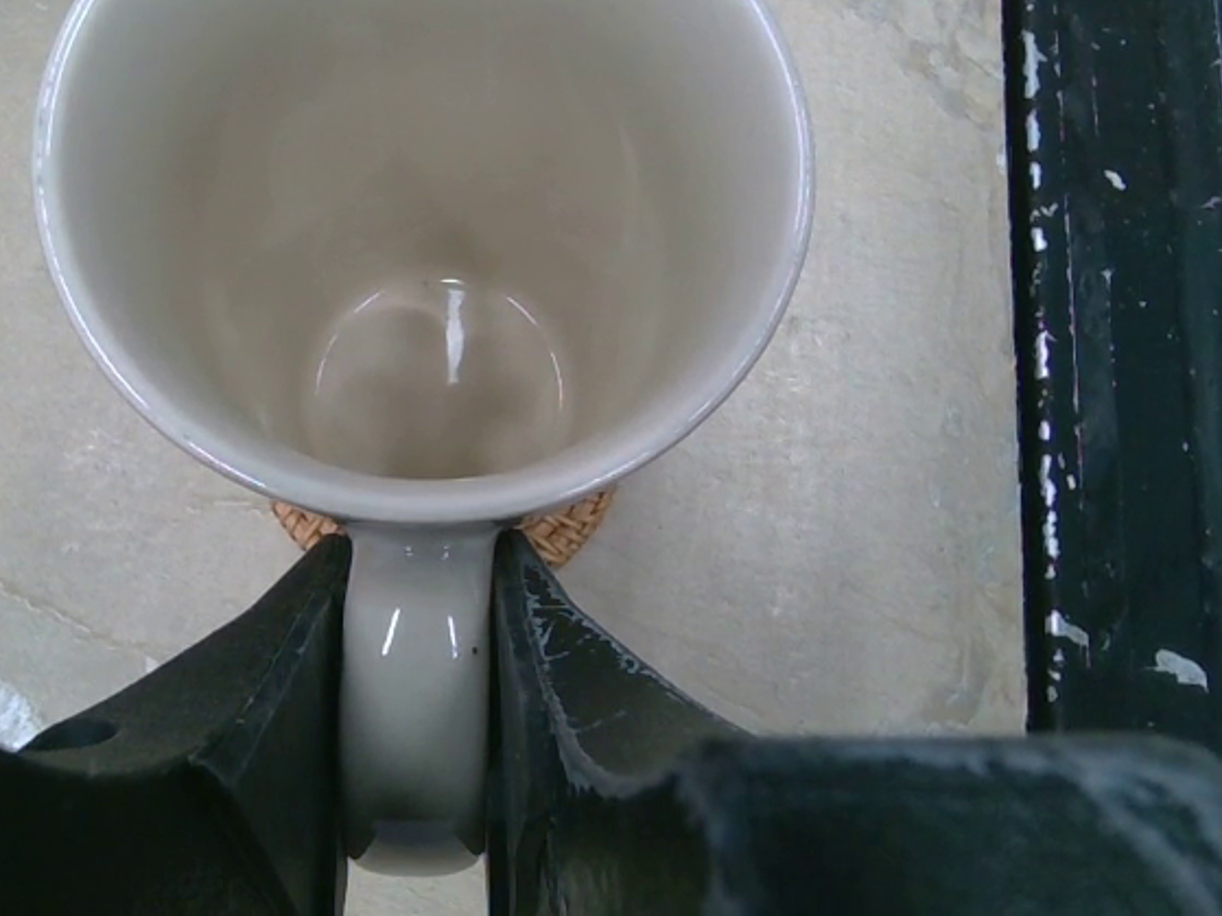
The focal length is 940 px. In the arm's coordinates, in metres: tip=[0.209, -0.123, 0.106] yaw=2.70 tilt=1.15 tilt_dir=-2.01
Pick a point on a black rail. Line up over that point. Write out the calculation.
Black rail: at (1201, 304)
Going straight down, the gripper lands at: (428, 558)
Offset right in the picture ≈ 0.212 m
Offset up in the picture ≈ 0.086 m
Picture right, in the arm's axes = (cos(yaw), sin(yaw)) = (cos(2.70), sin(2.70)) = (-0.904, 0.427)
Picture up, in the arm's axes = (-sin(yaw), cos(yaw)) = (-0.427, -0.904)
Move = offset right × picture right + offset up × picture up = 0.212 × (-0.904, 0.427) + 0.086 × (-0.427, -0.904) = (-0.228, 0.013) m
Target = tip + move = (0.209, -0.123) + (-0.228, 0.013) = (-0.019, -0.110) m
Distance to move = √((-0.228)² + 0.013²) = 0.228 m
Lined up before moving (within 0.02 m)? 0.228 ≥ 0.02, so no
